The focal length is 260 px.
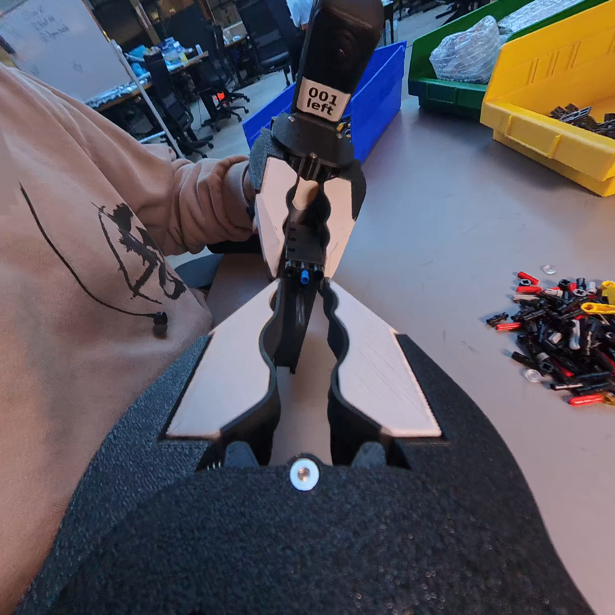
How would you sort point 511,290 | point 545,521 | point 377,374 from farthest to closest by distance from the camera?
point 511,290, point 545,521, point 377,374

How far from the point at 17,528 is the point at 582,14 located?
66.8cm

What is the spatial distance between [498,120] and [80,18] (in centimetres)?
322.8

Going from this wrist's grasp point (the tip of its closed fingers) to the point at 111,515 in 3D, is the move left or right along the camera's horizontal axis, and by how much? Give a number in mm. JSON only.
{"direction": "left", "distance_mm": 37}

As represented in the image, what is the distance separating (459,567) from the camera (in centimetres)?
4.1

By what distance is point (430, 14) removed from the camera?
412.6 cm

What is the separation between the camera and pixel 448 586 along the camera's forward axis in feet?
0.127

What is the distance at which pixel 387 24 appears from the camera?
198.7cm

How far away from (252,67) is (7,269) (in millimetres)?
6372

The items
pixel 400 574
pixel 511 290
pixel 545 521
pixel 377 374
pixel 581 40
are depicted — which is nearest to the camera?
pixel 400 574

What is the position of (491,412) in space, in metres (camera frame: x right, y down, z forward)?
(0.124, 0.071, 0.174)

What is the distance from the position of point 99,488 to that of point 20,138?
316 millimetres

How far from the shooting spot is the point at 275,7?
222.7cm

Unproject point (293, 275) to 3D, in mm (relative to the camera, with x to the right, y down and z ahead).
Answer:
(-8, -19, 155)

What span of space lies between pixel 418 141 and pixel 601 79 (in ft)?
0.726

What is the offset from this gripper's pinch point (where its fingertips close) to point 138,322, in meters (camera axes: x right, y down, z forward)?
(-0.155, 0.028, 0.084)

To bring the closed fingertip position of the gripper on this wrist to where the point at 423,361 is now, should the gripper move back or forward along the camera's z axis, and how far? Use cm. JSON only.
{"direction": "back", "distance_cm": 6.9}

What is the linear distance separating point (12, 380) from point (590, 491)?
1.082ft

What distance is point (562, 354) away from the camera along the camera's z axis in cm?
17.6

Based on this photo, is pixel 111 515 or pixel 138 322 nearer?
pixel 111 515

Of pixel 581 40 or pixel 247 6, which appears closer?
pixel 581 40

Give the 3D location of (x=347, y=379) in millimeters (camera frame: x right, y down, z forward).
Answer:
(12, 21, 77)

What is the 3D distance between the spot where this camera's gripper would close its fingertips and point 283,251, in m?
0.032

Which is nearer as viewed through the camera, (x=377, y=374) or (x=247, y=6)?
(x=377, y=374)

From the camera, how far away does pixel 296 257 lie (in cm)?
15.7

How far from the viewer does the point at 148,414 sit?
0.219 ft

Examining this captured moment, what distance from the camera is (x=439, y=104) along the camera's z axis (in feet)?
1.518
